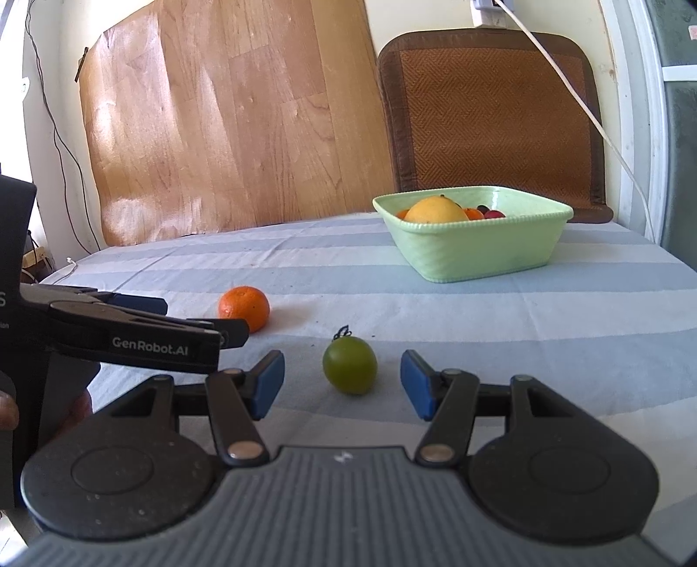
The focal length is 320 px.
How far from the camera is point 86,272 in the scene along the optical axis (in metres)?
0.494

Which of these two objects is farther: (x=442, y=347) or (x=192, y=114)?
(x=192, y=114)

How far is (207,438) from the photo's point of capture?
130 mm

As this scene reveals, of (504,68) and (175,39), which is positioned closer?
(504,68)

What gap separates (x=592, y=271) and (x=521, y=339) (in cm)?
13.9

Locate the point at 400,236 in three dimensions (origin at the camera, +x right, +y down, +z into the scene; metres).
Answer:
(0.050, -0.036, 0.265)

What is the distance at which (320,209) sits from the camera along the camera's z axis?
0.581m

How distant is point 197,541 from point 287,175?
0.585 metres

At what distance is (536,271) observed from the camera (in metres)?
0.251

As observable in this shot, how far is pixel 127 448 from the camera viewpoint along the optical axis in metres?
0.050

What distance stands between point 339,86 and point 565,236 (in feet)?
1.350

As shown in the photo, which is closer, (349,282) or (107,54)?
(349,282)

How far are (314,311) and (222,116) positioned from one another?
0.490 m

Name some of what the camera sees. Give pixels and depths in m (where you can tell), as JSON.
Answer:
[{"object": "small green tomato", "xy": [350, 365], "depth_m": 0.157}, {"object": "pale green bowl", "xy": [473, 255], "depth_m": 0.240}, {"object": "large yellow-orange fruit", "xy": [437, 210], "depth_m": 0.257}, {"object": "wood-grain panel", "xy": [227, 131], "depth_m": 0.550}, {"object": "white cable", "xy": [580, 100]}, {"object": "mandarin", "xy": [244, 308], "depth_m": 0.223}]

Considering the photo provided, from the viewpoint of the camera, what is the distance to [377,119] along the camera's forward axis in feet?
1.594

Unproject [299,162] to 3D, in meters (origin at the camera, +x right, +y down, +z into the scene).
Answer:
(-0.074, -0.209, 0.551)

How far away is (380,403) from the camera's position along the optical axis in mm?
155

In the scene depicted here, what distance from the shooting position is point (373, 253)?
1.143 feet
